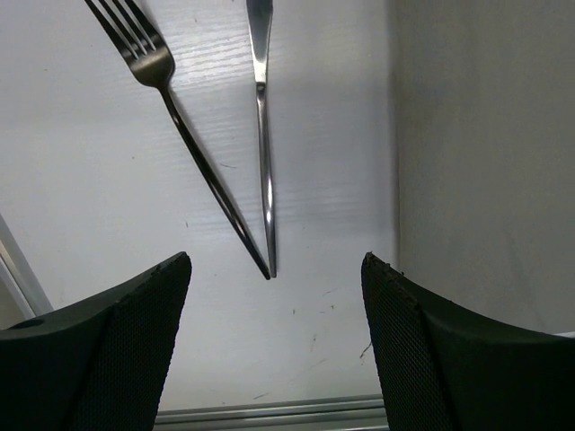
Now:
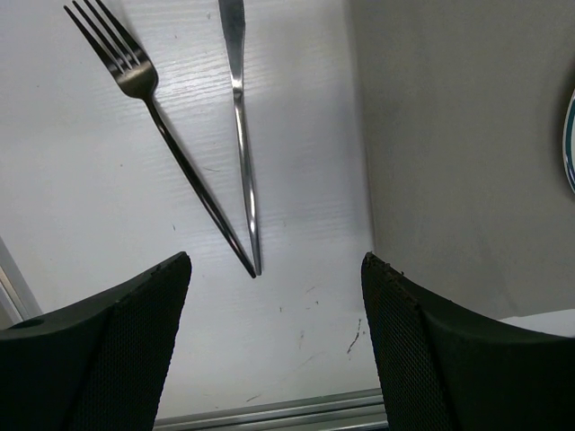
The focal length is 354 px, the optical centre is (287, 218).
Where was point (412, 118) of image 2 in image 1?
[450, 120]
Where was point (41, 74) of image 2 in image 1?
[48, 56]
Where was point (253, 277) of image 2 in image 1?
[268, 278]
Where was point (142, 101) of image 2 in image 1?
[157, 89]
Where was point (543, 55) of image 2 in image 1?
out of view
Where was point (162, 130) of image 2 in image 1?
[177, 122]
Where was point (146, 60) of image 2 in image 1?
[163, 46]
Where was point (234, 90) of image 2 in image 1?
[257, 83]
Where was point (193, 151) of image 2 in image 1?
[210, 145]
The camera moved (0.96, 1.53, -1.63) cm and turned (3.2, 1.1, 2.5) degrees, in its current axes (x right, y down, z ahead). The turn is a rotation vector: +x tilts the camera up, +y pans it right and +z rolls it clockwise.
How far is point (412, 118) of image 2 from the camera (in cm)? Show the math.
Match in image 1: (450, 120)
Lens distortion: small
Corrected for the turn = (450, 120) rotated by (-3.2, -1.1, -2.5) degrees = (436, 135)
Disparity in x = 436 - 412 = 24 px
Pixels from centre = 436 - 287 = 149 px
Depth = (focal length * move right - pixels from centre * move ahead) / disparity = (354 * 0.96 - 149 * (-1.63)) / 24 = (339.84 - (-242.87)) / 24 = 582.71 / 24 = 24.3 cm
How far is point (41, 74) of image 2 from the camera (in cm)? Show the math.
Match in image 1: (48, 56)
Lens distortion: small
Corrected for the turn = (48, 56) rotated by (-3.2, -1.1, -2.5) degrees = (37, 88)
Disparity in y = 88 - 74 = 14 px
Pixels from centre = 88 - 218 = -130 px
Depth = (focal length * move down - pixels from centre * move ahead) / disparity = (354 * 1.53 - (-130) * (-1.63)) / 14 = (541.62 - 211.9) / 14 = 329.72 / 14 = 23.6 cm
